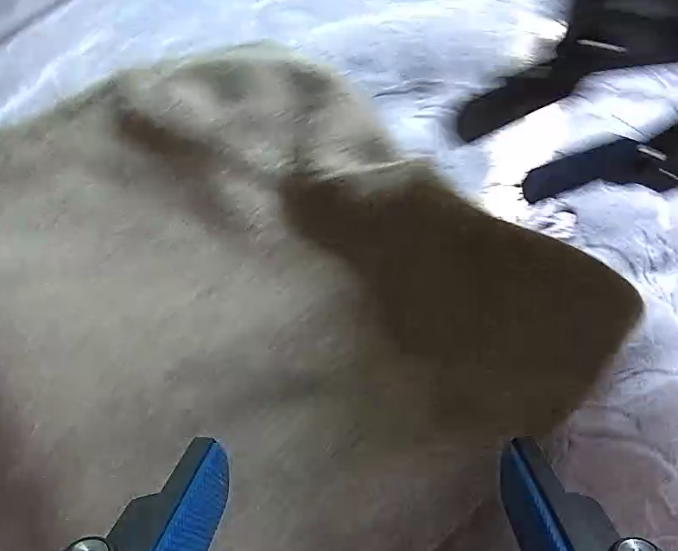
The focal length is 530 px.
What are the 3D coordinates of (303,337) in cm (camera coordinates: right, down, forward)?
(-1.2, 2.1, 18.4)

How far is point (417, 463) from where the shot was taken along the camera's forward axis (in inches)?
6.27

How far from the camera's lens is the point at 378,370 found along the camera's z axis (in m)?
0.18

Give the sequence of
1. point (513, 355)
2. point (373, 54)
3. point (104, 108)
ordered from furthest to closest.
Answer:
1. point (373, 54)
2. point (104, 108)
3. point (513, 355)

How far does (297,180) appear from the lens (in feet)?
0.71

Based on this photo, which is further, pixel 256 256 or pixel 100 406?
pixel 256 256

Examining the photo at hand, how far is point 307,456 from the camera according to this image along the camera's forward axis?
0.16 m

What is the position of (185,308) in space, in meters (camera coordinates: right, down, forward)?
(-0.058, 0.012, 0.195)

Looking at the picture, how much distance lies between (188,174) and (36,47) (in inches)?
9.69

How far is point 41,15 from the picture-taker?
395mm

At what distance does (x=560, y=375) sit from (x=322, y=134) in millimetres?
140

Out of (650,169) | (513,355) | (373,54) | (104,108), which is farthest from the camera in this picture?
(373,54)

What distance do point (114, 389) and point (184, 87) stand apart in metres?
0.15

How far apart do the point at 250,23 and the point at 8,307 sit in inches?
10.22

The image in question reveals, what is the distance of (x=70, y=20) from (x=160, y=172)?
0.828 feet

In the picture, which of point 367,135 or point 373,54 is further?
point 373,54

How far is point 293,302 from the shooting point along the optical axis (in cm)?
19.2

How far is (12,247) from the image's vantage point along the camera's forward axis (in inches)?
8.57

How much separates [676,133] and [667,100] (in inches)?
6.66

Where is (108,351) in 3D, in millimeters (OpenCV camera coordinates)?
(-87, 28, 186)

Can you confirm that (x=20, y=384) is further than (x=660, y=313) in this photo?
No

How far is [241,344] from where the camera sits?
18.4cm

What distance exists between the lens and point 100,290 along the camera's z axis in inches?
7.97
